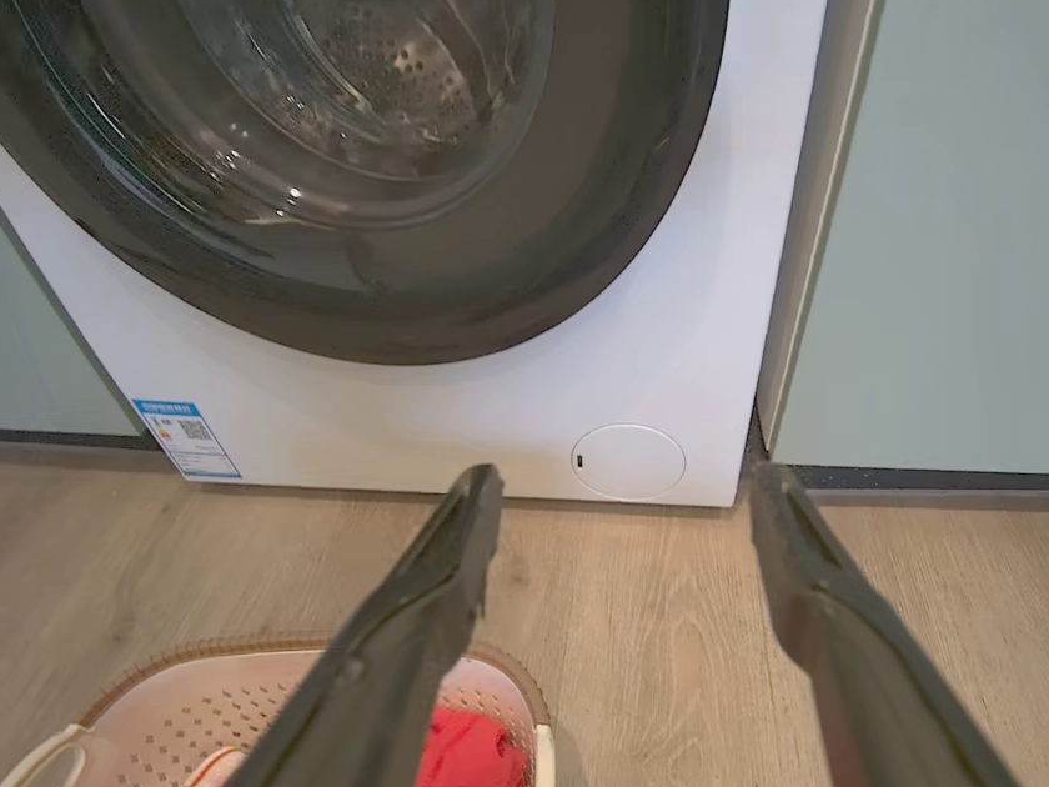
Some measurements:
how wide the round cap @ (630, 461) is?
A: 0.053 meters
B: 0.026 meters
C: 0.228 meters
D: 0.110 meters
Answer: D
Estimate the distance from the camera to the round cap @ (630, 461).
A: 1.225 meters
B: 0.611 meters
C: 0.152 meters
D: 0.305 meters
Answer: B
